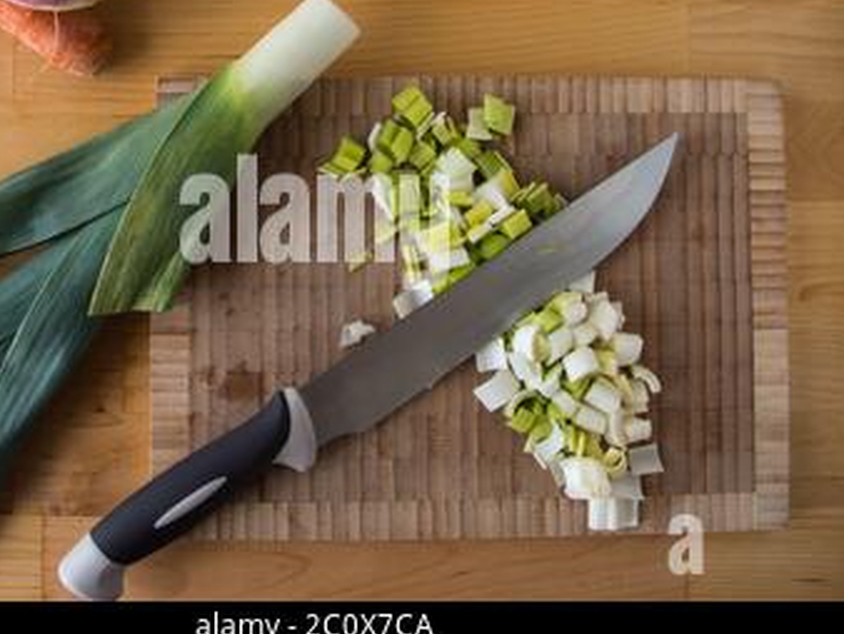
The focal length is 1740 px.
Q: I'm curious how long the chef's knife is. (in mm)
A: 319
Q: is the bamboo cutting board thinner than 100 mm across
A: no
